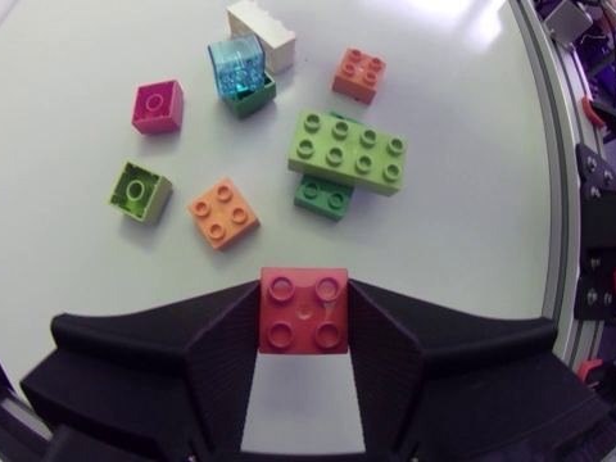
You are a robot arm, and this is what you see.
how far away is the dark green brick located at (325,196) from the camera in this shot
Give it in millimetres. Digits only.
169
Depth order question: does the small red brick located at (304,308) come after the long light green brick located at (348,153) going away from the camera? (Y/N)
N.
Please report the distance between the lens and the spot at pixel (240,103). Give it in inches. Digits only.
6.6
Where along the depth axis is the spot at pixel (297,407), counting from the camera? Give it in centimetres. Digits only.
17.2
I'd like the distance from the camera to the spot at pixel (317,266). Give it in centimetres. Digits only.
18.4
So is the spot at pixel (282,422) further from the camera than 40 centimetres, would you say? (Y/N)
N.
